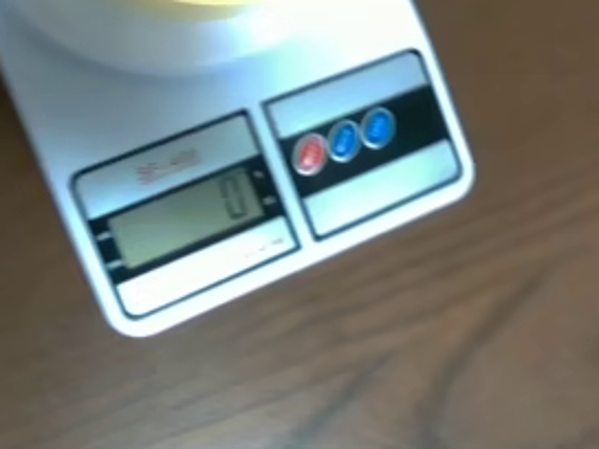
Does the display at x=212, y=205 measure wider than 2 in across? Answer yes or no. No
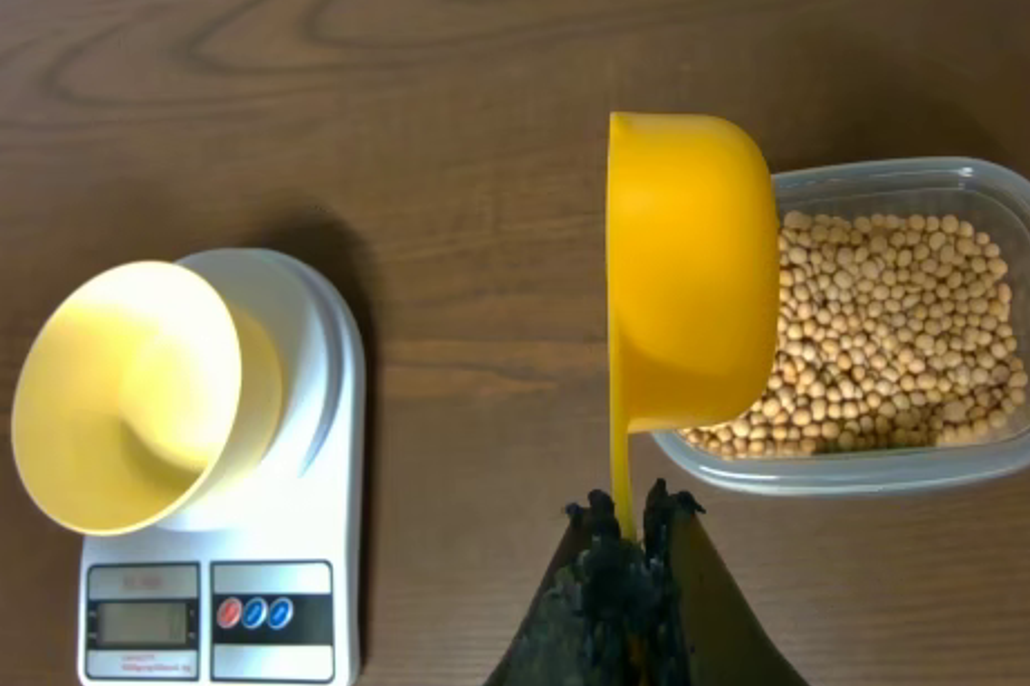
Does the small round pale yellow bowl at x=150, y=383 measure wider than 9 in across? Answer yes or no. No
